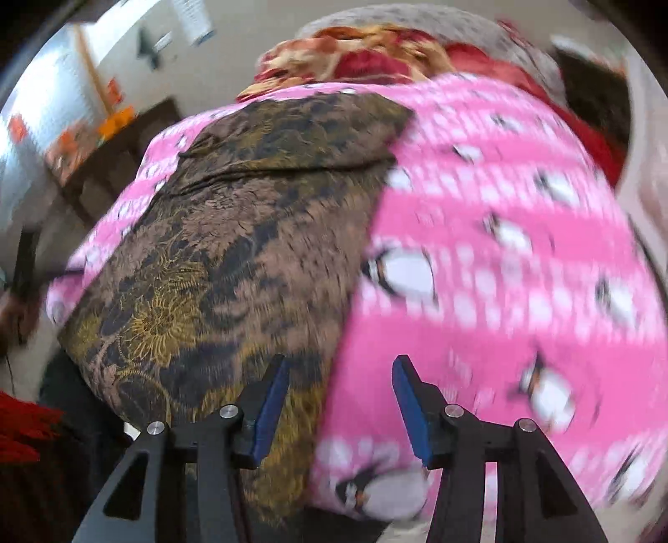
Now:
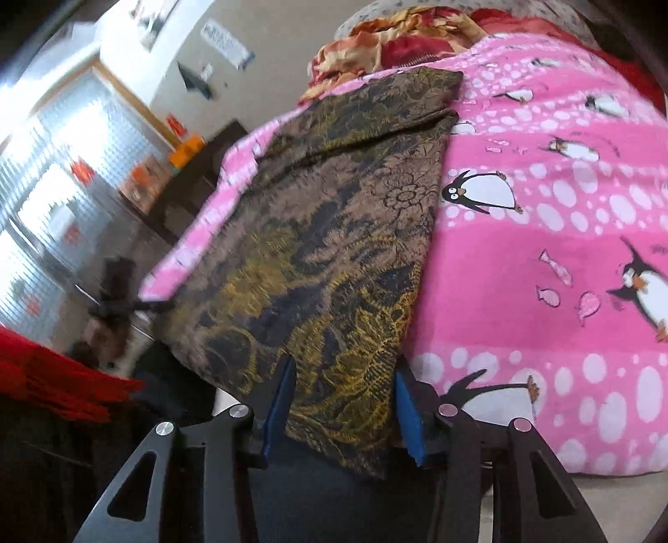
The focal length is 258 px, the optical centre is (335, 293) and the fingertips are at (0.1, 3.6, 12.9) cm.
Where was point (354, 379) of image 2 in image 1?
[269, 456]
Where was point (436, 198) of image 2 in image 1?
[354, 273]
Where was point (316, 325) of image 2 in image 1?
[228, 393]
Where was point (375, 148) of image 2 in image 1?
[302, 181]
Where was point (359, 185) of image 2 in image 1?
[277, 229]
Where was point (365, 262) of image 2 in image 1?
[277, 335]
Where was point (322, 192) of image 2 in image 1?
[238, 224]
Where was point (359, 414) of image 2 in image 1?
[277, 485]
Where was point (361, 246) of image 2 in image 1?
[272, 312]
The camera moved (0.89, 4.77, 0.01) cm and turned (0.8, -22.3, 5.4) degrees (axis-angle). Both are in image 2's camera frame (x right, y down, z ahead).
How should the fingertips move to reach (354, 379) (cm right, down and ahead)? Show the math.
Match in image 1: (269, 456)
Lens distortion: too large to triangulate
Depth ~ 12.2 cm
Right of the camera = (x - centre x) * depth / focal length = (354 - 335) * 12.2 / 258 = 0.9 cm
Down from the camera = (y - centre y) * depth / focal length = (379 - 293) * 12.2 / 258 = 4.1 cm
Offset = (right, down, depth) - fingertips = (0.9, 4.1, 12.2) - (0.1, 3.6, 12.9) = (0.8, 0.5, -0.7) cm
Between the fingers? yes
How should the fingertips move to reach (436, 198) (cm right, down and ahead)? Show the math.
Match in image 1: (354, 273)
Lens distortion: too large to triangulate
Depth ~ 15.5 cm
Right of the camera ~ 6.8 cm
Down from the camera ~ -6.4 cm
Offset = (right, down, depth) - fingertips = (6.8, -6.4, 15.5) - (0.1, 3.6, 12.9) = (6.7, -10.0, 2.6) cm
Between the fingers? no
